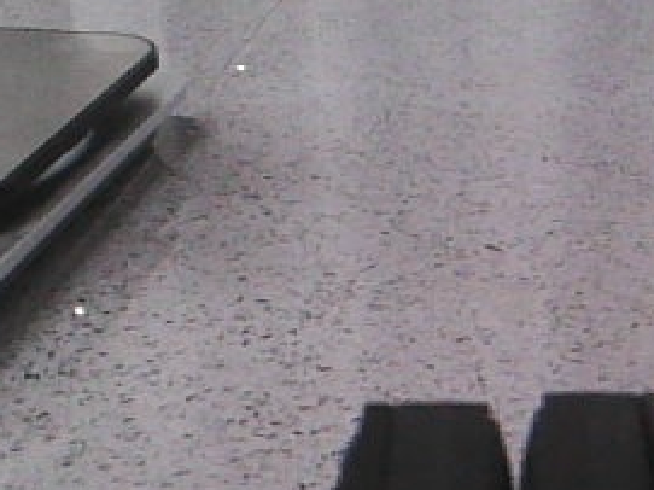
Point (x=324, y=242) appears at a camera distance of 37 centimeters.
Point (x=611, y=380) is at a depth of 29 centimeters.
Of point (x=179, y=66) and point (x=61, y=331), the one sitting further away is point (x=179, y=66).
In this photo, of point (x=580, y=382) and point (x=421, y=418), the one closer to the camera is point (x=421, y=418).
Point (x=174, y=150) is at a depth of 44 centimeters.
